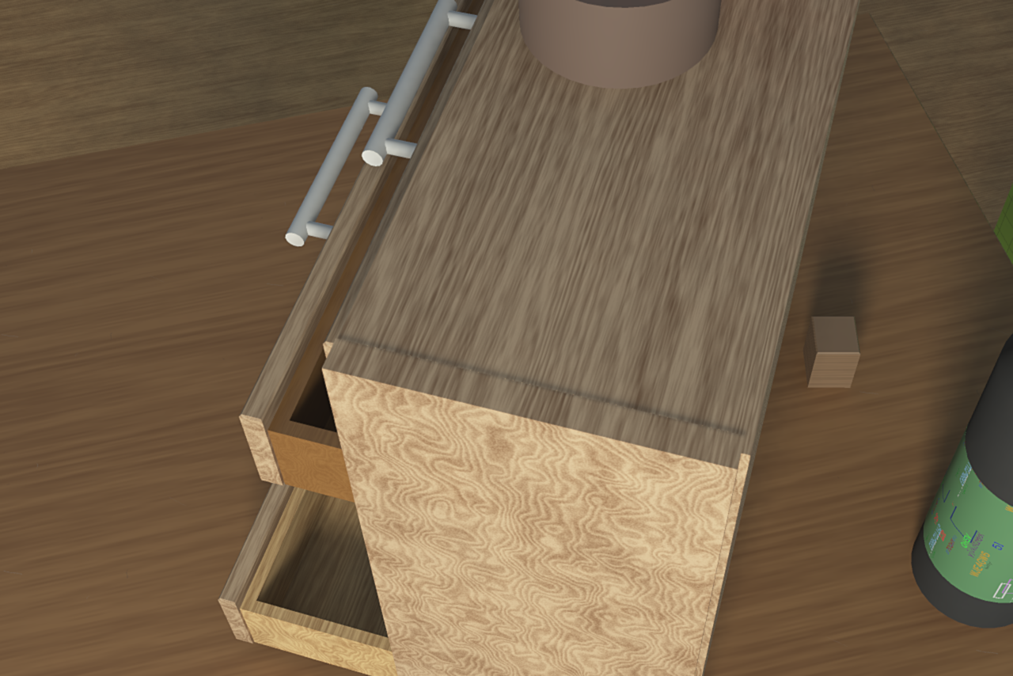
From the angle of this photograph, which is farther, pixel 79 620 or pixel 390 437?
pixel 79 620

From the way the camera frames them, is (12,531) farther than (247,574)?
Yes

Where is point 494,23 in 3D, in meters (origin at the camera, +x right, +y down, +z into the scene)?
(-0.006, -0.152, 0.662)

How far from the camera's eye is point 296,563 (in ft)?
3.061

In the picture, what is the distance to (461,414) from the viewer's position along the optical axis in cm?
54.2

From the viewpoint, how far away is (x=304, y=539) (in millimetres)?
938

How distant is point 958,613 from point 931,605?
2.0 centimetres

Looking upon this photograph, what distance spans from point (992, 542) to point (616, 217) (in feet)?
1.280

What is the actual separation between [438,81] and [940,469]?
0.470 m

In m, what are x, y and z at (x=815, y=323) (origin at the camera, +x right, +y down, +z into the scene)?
(0.228, -0.011, 1.011)

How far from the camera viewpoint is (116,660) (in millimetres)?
922

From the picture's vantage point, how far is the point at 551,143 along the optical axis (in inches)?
24.20

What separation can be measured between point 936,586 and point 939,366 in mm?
198

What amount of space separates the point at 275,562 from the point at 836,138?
61.2 cm

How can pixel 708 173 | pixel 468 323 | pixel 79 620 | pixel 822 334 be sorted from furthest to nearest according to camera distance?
pixel 822 334, pixel 79 620, pixel 708 173, pixel 468 323

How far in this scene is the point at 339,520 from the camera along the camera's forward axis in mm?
958

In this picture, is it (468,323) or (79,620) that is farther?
(79,620)

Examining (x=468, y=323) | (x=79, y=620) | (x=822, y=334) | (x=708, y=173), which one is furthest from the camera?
(x=822, y=334)

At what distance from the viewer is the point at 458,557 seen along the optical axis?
2.130 feet

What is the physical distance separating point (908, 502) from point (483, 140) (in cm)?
50.7

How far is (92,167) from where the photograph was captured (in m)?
1.189

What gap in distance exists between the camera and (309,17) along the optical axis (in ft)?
7.905

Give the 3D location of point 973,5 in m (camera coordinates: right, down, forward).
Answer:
(0.809, -0.575, 2.375)
